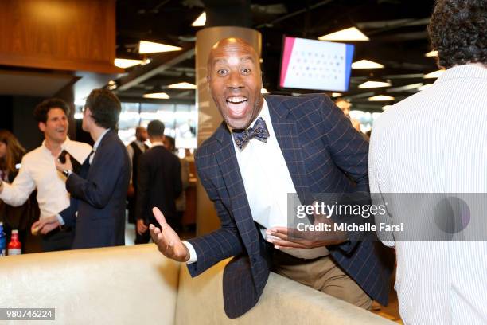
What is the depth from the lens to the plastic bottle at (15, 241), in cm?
265.2
